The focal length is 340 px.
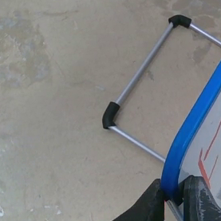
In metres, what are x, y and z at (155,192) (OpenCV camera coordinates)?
(0.016, 0.028, 0.117)

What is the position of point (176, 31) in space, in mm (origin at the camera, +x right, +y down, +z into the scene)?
(72, -88, 378)

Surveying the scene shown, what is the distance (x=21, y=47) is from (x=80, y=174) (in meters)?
0.136

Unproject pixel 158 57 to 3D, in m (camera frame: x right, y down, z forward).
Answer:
(0.051, -0.056, 0.366)

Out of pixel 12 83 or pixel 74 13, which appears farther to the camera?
pixel 74 13

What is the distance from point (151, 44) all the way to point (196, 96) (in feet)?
0.240

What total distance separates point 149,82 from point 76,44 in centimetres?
8.2

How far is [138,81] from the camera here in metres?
0.355

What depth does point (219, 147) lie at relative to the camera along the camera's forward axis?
165mm

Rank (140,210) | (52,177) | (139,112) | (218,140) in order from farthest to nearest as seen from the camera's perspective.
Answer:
1. (139,112)
2. (52,177)
3. (218,140)
4. (140,210)

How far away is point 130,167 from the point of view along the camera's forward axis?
0.326 m

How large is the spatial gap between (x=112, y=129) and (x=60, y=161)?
5.5 centimetres

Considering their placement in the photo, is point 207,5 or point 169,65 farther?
point 207,5

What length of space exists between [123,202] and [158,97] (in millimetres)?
109

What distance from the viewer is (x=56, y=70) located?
355 millimetres

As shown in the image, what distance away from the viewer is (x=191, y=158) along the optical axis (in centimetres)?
13.0

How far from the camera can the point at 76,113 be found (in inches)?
13.45

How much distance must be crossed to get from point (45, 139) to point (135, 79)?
10.2cm

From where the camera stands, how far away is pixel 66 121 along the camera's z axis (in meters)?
0.339

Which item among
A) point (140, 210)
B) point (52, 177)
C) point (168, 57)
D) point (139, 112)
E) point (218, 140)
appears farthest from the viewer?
point (168, 57)

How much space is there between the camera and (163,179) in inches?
4.90

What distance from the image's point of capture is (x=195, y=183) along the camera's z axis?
0.407ft
